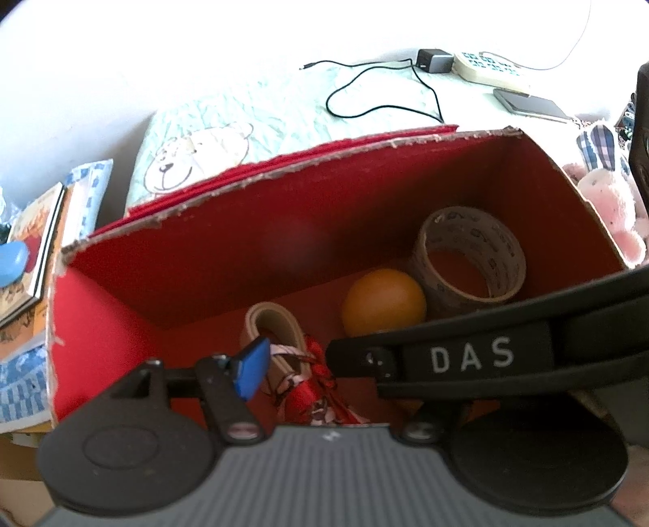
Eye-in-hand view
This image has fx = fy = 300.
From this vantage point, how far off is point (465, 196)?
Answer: approximately 20.6 cm
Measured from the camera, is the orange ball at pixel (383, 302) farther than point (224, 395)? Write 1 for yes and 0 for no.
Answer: 1
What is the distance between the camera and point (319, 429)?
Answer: approximately 6.1 cm
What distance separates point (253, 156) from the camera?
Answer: approximately 33.2 cm
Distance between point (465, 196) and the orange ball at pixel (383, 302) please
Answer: approximately 10.4 cm
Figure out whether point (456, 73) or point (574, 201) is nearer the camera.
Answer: point (574, 201)
